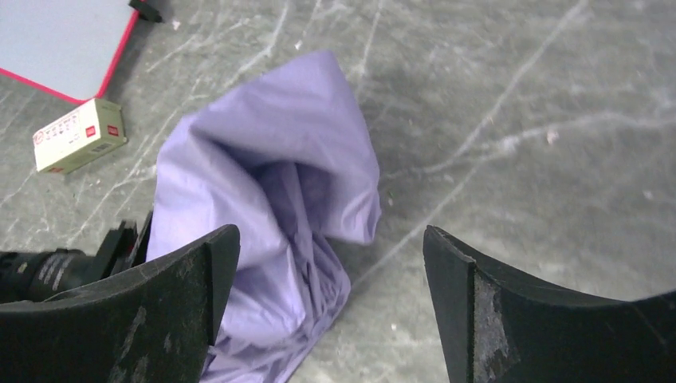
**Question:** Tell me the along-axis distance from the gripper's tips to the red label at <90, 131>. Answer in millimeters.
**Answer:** 231 millimeters

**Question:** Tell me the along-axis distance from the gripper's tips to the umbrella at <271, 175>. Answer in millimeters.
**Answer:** 78 millimeters

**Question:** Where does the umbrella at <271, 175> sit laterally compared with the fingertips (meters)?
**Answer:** 0.044 meters left

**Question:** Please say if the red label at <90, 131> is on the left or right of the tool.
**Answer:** Left

